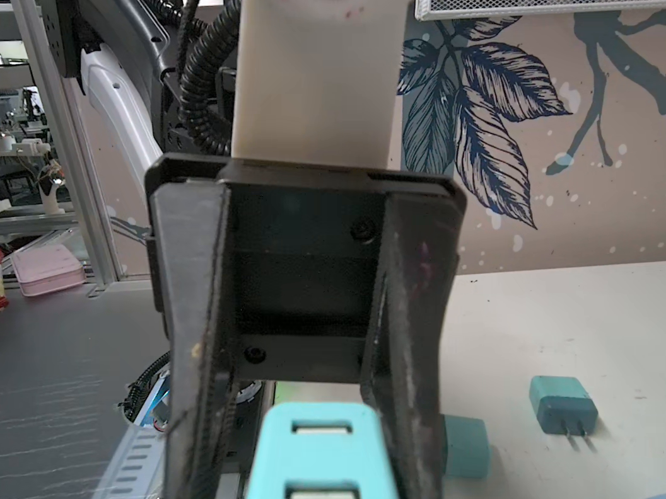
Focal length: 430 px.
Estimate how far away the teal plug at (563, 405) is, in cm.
35.6
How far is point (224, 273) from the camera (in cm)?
10.4
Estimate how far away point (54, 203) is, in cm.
111.3
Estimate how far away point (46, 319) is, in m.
0.60
